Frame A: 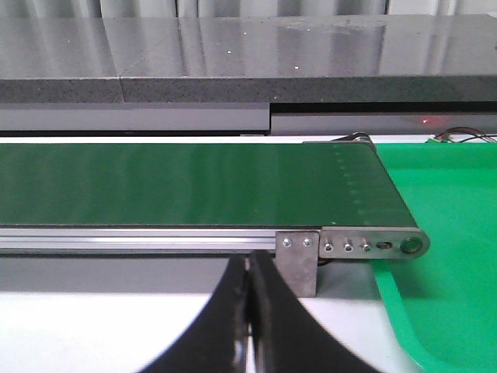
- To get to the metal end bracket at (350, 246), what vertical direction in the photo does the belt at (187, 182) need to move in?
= down
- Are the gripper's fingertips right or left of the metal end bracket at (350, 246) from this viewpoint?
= left
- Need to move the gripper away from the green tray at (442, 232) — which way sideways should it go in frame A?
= left
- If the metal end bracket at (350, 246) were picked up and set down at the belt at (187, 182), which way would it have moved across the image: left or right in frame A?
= left
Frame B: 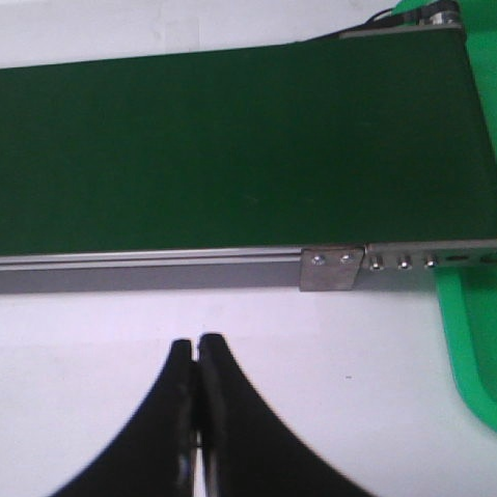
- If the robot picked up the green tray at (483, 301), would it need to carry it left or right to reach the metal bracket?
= left
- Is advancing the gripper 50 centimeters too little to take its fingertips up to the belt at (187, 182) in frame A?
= No
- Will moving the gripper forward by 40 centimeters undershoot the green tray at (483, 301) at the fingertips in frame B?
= No
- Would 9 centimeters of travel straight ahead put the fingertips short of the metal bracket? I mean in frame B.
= Yes
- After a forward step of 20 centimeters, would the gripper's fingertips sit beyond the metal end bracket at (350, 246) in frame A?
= Yes
